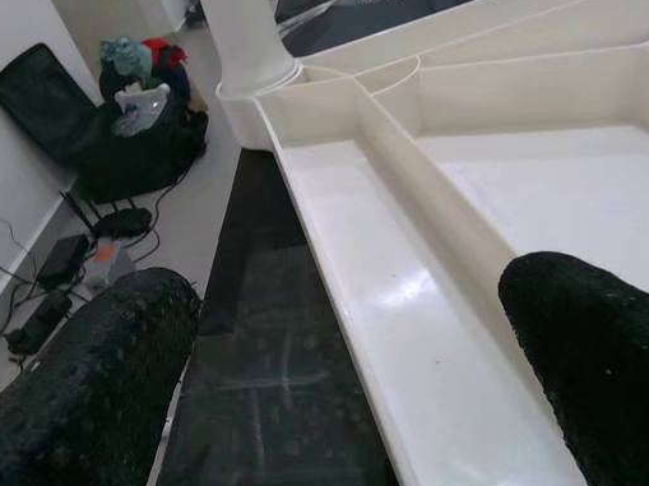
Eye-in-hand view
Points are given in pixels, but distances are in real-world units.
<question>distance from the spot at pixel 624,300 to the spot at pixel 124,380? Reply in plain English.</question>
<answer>Estimated: 0.071 metres.</answer>
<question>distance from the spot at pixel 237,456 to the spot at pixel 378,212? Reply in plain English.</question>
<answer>Estimated: 0.111 metres.</answer>
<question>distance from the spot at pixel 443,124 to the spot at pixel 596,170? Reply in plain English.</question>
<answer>Estimated: 0.077 metres.</answer>
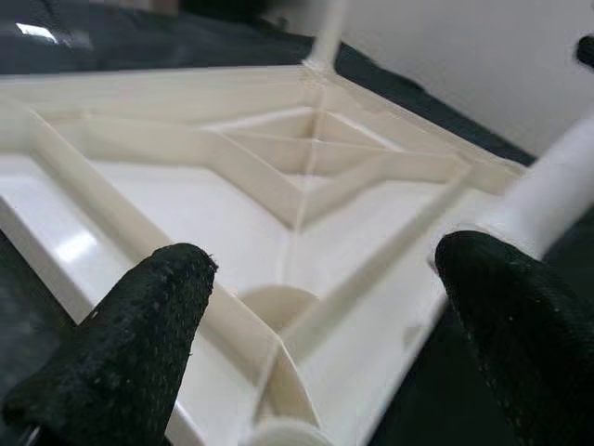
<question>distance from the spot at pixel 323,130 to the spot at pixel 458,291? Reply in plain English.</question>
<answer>Estimated: 0.372 metres.</answer>
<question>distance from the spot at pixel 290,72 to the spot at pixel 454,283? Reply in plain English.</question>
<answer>Estimated: 0.496 metres.</answer>
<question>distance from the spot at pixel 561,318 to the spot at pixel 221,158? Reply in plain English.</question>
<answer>Estimated: 0.290 metres.</answer>
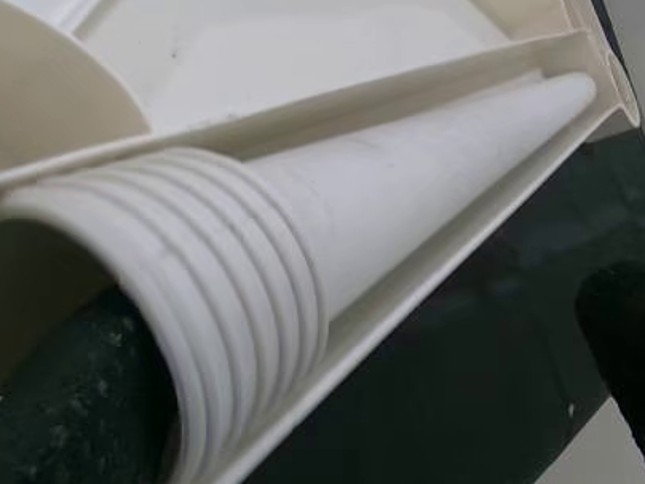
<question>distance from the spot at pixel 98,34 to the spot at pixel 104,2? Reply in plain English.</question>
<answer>Estimated: 0.010 metres.</answer>
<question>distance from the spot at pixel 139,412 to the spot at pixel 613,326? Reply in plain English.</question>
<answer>Estimated: 0.064 metres.</answer>
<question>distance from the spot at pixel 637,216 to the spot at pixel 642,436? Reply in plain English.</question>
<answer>Estimated: 0.462 metres.</answer>
